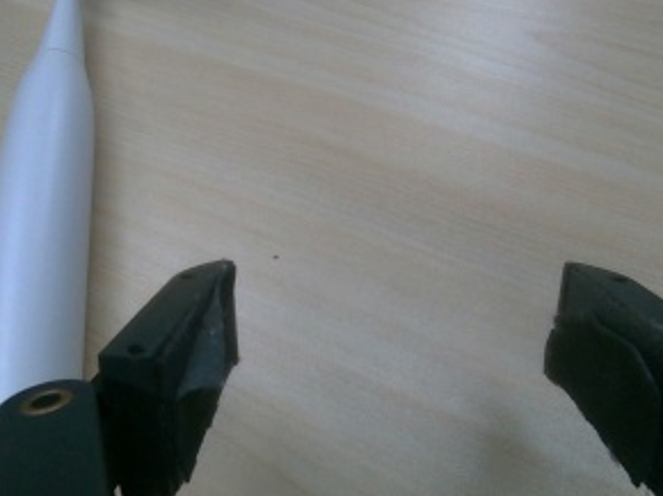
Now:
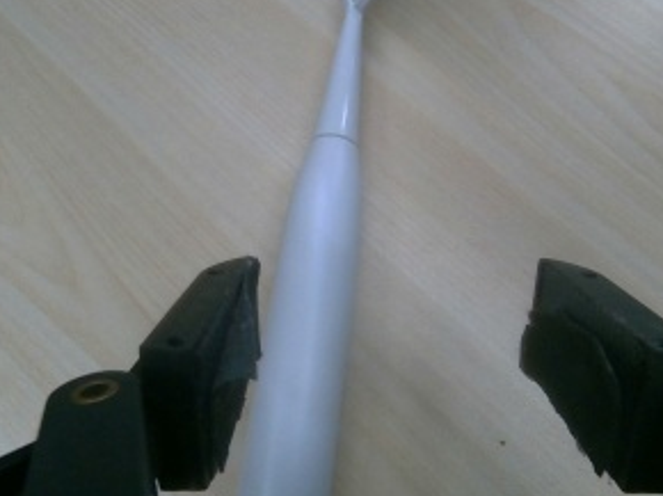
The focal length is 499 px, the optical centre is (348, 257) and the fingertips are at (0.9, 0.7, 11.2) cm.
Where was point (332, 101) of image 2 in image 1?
[54, 25]
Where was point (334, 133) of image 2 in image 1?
[59, 50]
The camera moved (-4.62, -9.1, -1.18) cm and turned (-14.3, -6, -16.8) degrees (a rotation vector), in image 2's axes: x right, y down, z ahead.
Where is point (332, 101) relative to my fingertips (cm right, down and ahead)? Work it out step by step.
Match in image 1: (54, 25)
Lens distortion: small
With the camera's turn undone = (54, 25) rotated by (14.3, 6, 16.8) degrees = (181, -215)
Parallax in y = -215 - 101 = -316 px
Pixels from centre = -215 - 257 = -472 px
Depth = (focal length * move down - pixels from centre * move ahead) / parallax = (499 * (-9.1) - (-472) * (-1.18)) / (-316) = (-4540.9 - 556.96) / (-316) = -5097.86 / (-316) = 16.1 cm
Right of the camera = (x - centre x) * depth / focal length = (332 - 348) * 16.1 / 499 = -0.5 cm
Down from the camera = (y - centre y) * depth / focal length = (101 - 257) * 16.1 / 499 = -5.0 cm
From the fingertips = (right, down, depth) - fingertips = (-0.5, -5.0, 16.1) - (0.9, 0.7, 11.2) = (-1.4, -5.7, 4.9) cm
Would the fingertips close on that exact spot? no
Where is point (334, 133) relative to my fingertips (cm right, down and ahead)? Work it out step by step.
Match in image 1: (59, 50)
Lens distortion: small
With the camera's turn undone = (59, 50) rotated by (14.3, 6, 16.8) degrees = (181, -181)
Parallax in y = -181 - 133 = -314 px
Pixels from centre = -181 - 257 = -438 px
Depth = (focal length * move down - pixels from centre * move ahead) / parallax = (499 * (-9.1) - (-438) * (-1.18)) / (-314) = (-4540.9 - 516.84) / (-314) = -5057.74 / (-314) = 16.1 cm
Right of the camera = (x - centre x) * depth / focal length = (334 - 348) * 16.1 / 499 = -0.5 cm
Down from the camera = (y - centre y) * depth / focal length = (133 - 257) * 16.1 / 499 = -4.0 cm
From the fingertips = (right, down, depth) - fingertips = (-0.5, -4.0, 16.1) - (0.9, 0.7, 11.2) = (-1.4, -4.7, 4.9) cm
Would the fingertips close on that exact spot? no
